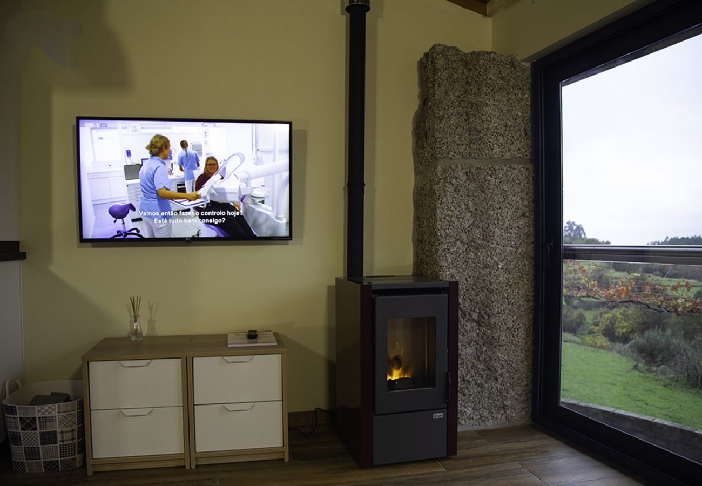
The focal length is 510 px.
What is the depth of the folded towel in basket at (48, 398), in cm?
249.0
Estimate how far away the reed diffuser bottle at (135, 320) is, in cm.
267.6
